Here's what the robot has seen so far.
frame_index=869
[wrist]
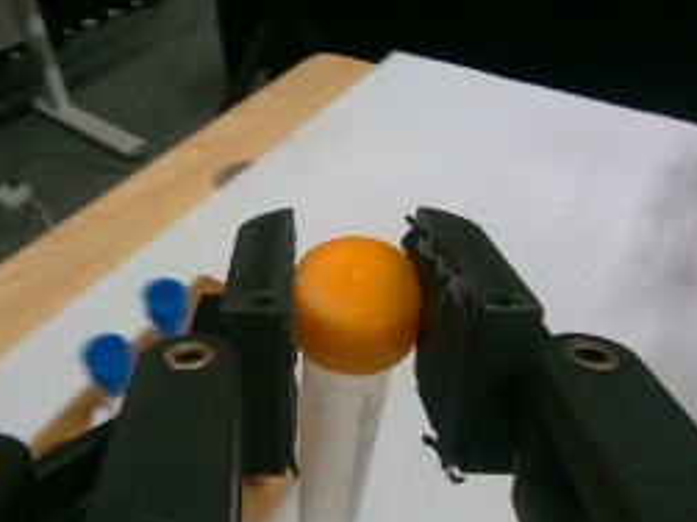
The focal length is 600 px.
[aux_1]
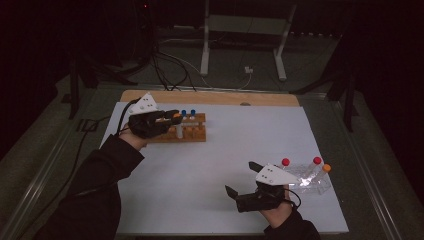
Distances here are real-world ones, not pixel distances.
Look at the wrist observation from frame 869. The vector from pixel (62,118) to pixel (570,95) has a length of 152.4 centimetres.
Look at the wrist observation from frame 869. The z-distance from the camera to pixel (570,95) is 58.0 centimetres.
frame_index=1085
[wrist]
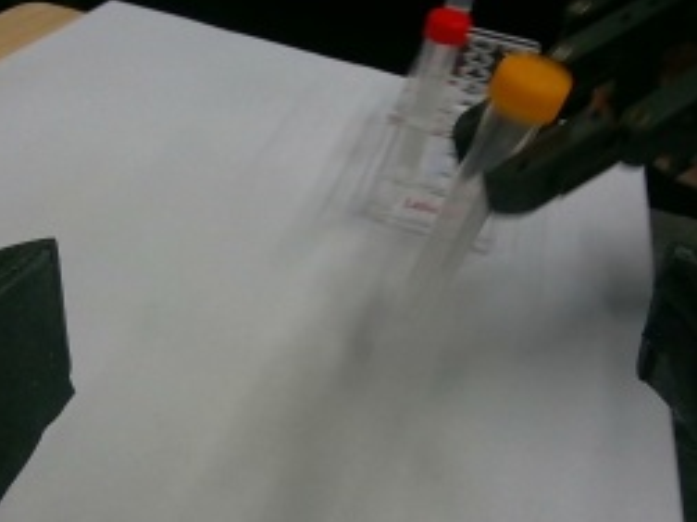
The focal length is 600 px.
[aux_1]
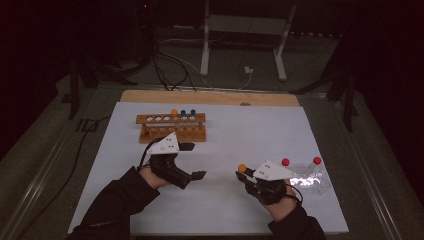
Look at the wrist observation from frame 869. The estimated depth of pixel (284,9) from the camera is 148.5 centimetres.
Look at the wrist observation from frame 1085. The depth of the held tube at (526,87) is 17.1 centimetres.
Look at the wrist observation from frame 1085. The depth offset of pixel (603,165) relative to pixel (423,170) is -18.0 centimetres.
